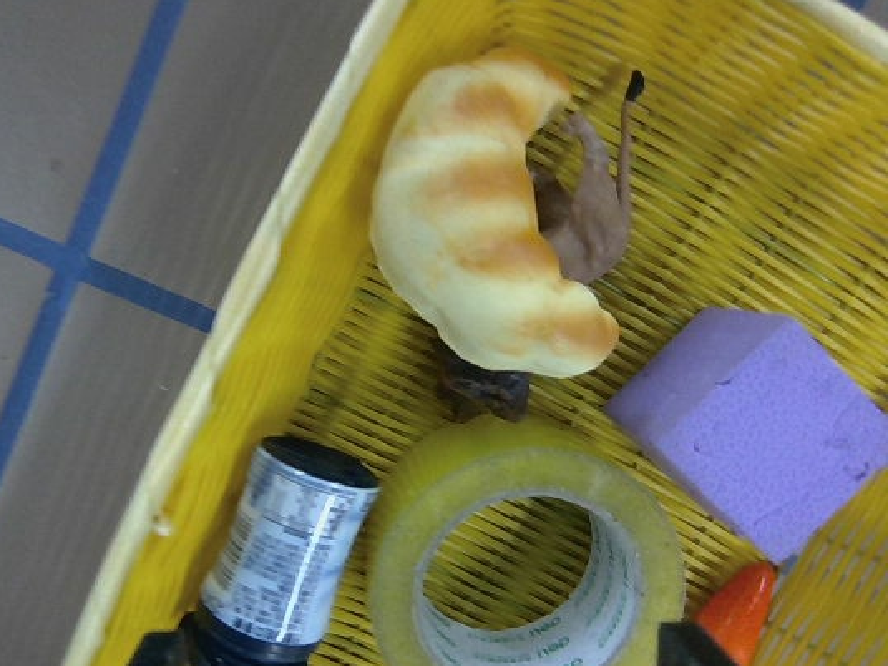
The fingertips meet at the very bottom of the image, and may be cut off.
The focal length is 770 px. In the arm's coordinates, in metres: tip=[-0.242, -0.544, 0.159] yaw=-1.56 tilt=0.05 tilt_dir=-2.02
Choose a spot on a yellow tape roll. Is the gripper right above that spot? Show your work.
Yellow tape roll: at (407, 537)
Where the gripper would land: (379, 476)
Gap right in the picture ≈ 0.009 m
Gap up in the picture ≈ -0.017 m
Picture right, in the arm's axes = (cos(yaw), sin(yaw)) = (cos(-1.56), sin(-1.56)) = (0.011, -1.000)
Picture up, in the arm's axes = (-sin(yaw), cos(yaw)) = (1.000, 0.011)
Move = gap right · picture right + gap up · picture up = 0.009 · (0.011, -1.000) + (-0.017) · (1.000, 0.011) = (-0.017, -0.009) m
New position = tip + move = (-0.242, -0.544) + (-0.017, -0.009) = (-0.259, -0.553) m
Length of the move = √((-0.017)² + (-0.009)²) = 0.019 m
Lined up (within 0.02 m)? 0.019 < 0.02, so yes
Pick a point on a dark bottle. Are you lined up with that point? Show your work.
Dark bottle: at (284, 562)
Where the gripper would land: (379, 476)
Gap right in the picture ≈ -0.034 m
Gap up in the picture ≈ -0.024 m
Picture right, in the arm's axes = (cos(yaw), sin(yaw)) = (cos(-1.56), sin(-1.56)) = (0.011, -1.000)
Picture up, in the arm's axes = (-sin(yaw), cos(yaw)) = (1.000, 0.011)
Move = gap right · picture right + gap up · picture up = -0.034 · (0.011, -1.000) + (-0.024) · (1.000, 0.011) = (-0.024, 0.034) m
New position = tip + move = (-0.242, -0.544) + (-0.024, 0.034) = (-0.266, -0.510) m
Length of the move = √((-0.024)² + 0.034²) = 0.042 m
Lined up (within 0.02 m)? 0.042 ≥ 0.02, so no
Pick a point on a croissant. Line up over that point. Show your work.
Croissant: at (482, 215)
Where the gripper would land: (379, 476)
Gap right in the picture ≈ 0.029 m
Gap up in the picture ≈ 0.092 m
Picture right, in the arm's axes = (cos(yaw), sin(yaw)) = (cos(-1.56), sin(-1.56)) = (0.011, -1.000)
Picture up, in the arm's axes = (-sin(yaw), cos(yaw)) = (1.000, 0.011)
Move = gap right · picture right + gap up · picture up = 0.029 · (0.011, -1.000) + 0.092 · (1.000, 0.011) = (0.092, -0.028) m
New position = tip + move = (-0.242, -0.544) + (0.092, -0.028) = (-0.150, -0.572) m
Length of the move = √(0.092² + (-0.028)²) = 0.096 m
Already lined up (within 0.02 m)? 0.096 ≥ 0.02, so no
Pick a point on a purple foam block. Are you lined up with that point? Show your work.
Purple foam block: at (749, 424)
Where the gripper would land: (379, 476)
Gap right in the picture ≈ 0.124 m
Gap up in the picture ≈ 0.022 m
Picture right, in the arm's axes = (cos(yaw), sin(yaw)) = (cos(-1.56), sin(-1.56)) = (0.011, -1.000)
Picture up, in the arm's axes = (-sin(yaw), cos(yaw)) = (1.000, 0.011)
Move = gap right · picture right + gap up · picture up = 0.124 · (0.011, -1.000) + 0.022 · (1.000, 0.011) = (0.023, -0.124) m
New position = tip + move = (-0.242, -0.544) + (0.023, -0.124) = (-0.219, -0.668) m
Length of the move = √(0.023² + (-0.124)²) = 0.126 m
Lined up (within 0.02 m)? 0.126 ≥ 0.02, so no
